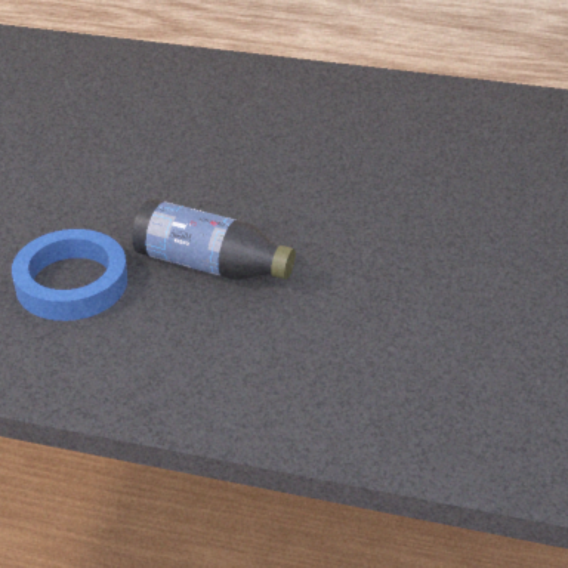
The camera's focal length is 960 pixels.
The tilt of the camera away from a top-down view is 49 degrees.
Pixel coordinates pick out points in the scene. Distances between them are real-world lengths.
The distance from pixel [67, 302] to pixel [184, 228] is 129 millimetres.
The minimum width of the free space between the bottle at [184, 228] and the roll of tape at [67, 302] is 11 millimetres.
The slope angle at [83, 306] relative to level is 89 degrees.
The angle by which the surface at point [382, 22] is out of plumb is 0 degrees.
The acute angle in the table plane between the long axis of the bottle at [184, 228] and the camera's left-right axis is 21 degrees.
